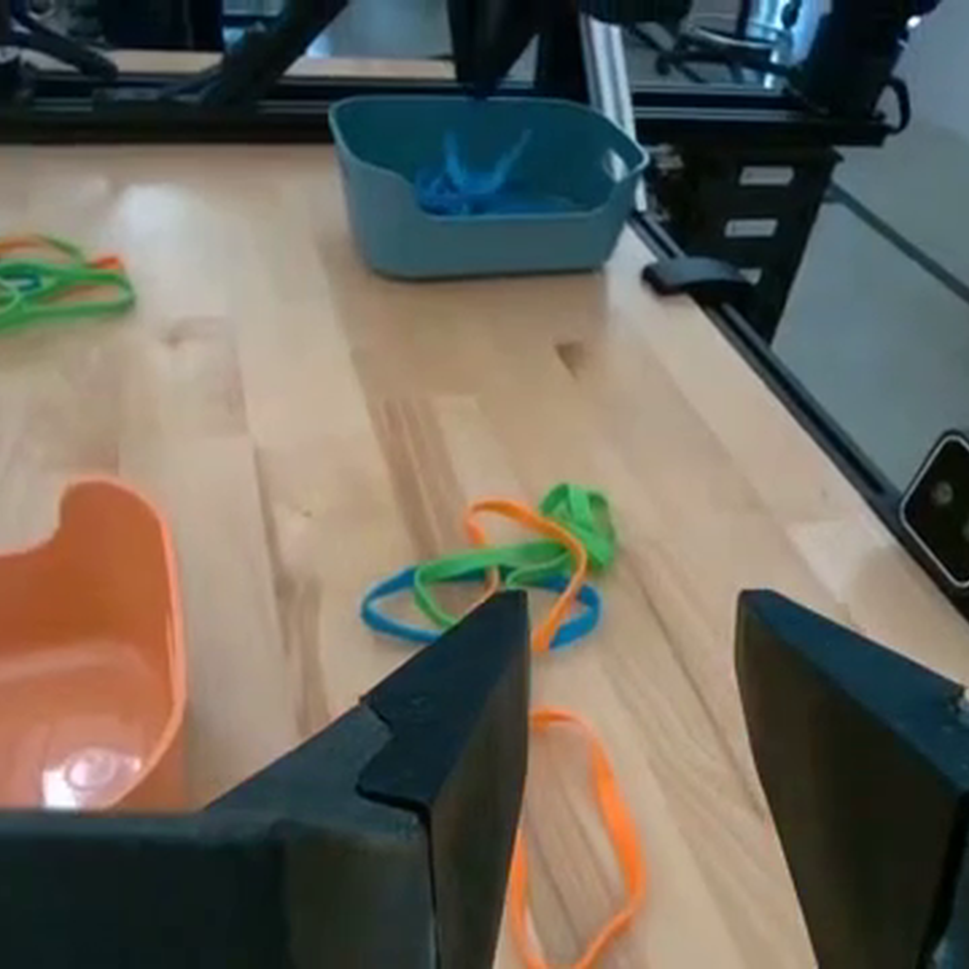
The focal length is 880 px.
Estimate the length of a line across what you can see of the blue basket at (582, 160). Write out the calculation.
Actual span ≈ 14.3 cm
Edges: (345, 188), (633, 188)
Apparent span = 633 - 345 = 288 px
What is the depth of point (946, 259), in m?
2.612
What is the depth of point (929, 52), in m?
3.496
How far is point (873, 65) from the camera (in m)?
0.656
